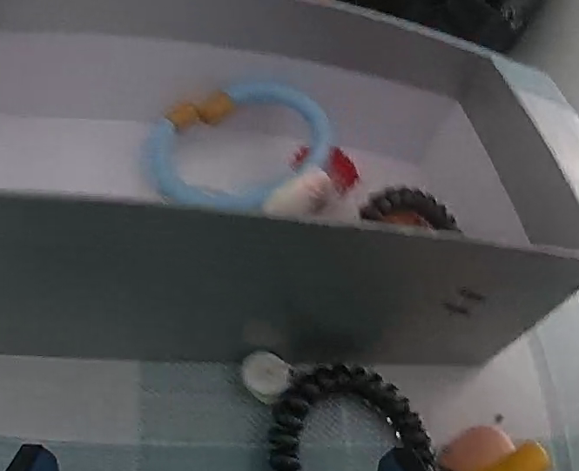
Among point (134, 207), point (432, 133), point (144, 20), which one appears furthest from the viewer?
point (432, 133)

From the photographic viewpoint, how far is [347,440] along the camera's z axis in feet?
0.468

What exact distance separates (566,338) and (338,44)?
0.146 meters

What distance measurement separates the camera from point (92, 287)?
0.106 m

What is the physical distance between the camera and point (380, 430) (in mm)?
148

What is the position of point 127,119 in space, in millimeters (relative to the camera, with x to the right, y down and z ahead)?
(-57, -44, 187)

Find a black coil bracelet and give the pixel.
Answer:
(342, 456)

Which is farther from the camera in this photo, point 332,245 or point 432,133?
point 432,133

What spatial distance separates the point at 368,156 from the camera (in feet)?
0.719

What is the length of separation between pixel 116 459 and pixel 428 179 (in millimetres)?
165

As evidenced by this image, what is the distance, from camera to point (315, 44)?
17.8cm

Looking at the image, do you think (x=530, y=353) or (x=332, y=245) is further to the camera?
(x=530, y=353)

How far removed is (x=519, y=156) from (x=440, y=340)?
0.071 metres

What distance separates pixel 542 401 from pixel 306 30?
0.154 meters

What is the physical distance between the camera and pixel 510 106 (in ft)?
0.582

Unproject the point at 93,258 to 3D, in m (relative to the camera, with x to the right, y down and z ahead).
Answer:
(-0.038, 0.004, 0.099)

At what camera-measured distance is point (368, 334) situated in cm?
14.2

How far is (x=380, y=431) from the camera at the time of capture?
5.82 inches

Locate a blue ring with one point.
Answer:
(242, 143)
